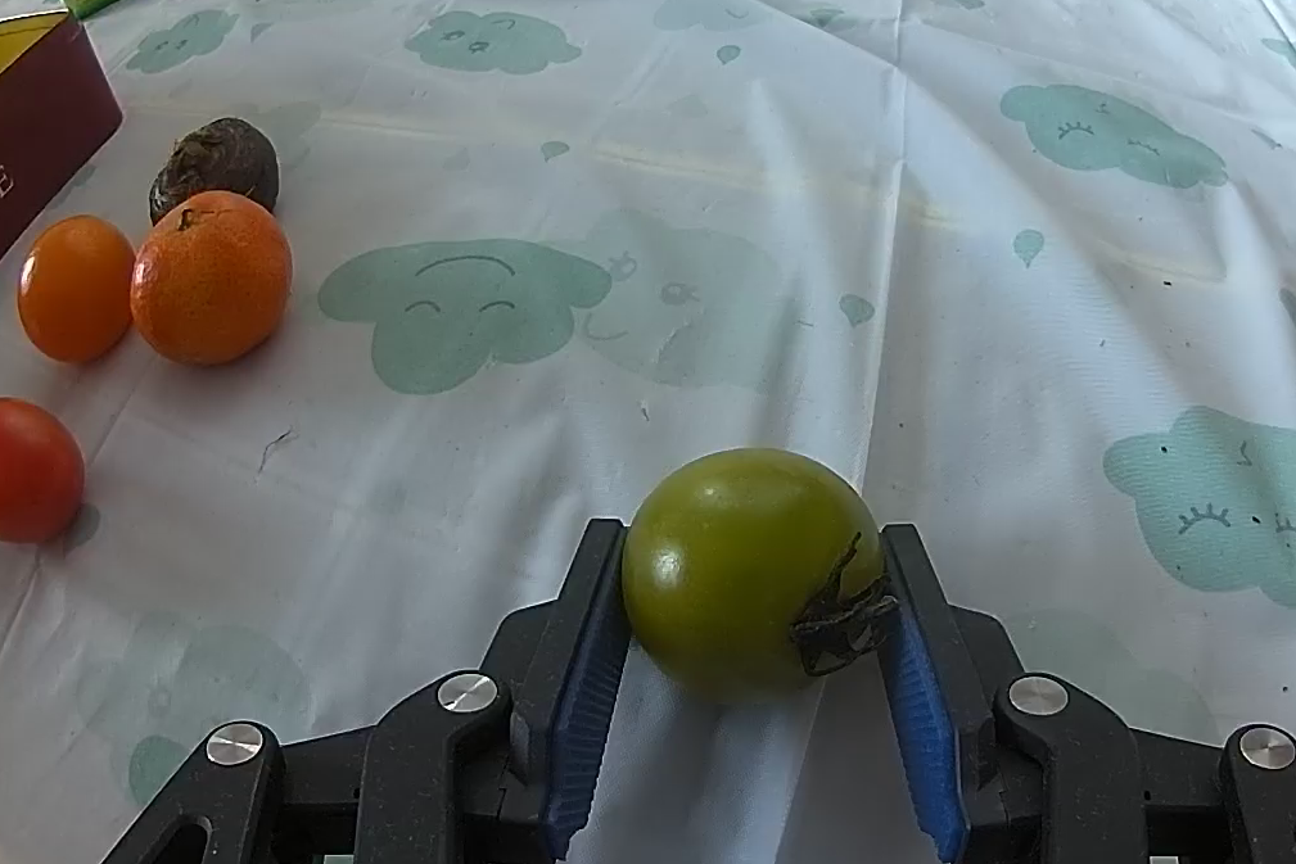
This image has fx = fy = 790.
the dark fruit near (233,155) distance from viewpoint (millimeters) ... 171
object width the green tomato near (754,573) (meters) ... 0.04
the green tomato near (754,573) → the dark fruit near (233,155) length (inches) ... 7
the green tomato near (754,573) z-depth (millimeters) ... 98
